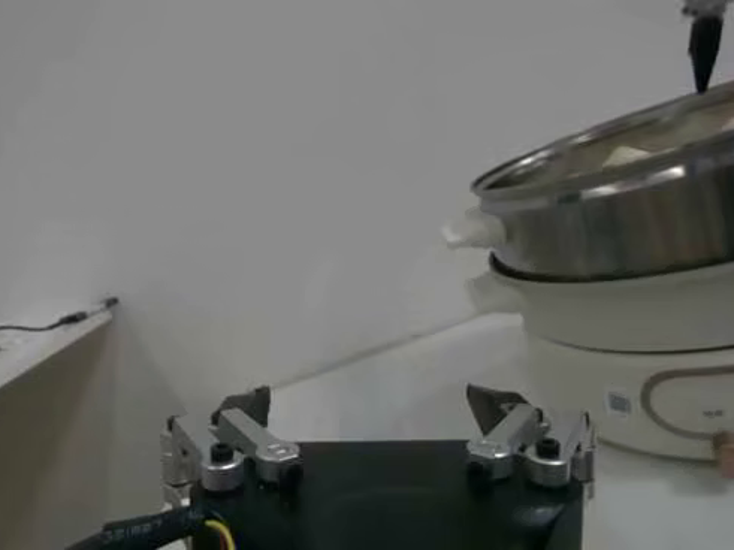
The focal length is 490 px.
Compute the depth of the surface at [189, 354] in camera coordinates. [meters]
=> 0.761 meters
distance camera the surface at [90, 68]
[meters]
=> 0.652 meters
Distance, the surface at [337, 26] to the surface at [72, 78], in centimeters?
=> 36.9 centimeters
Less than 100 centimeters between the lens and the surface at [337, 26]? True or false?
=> True
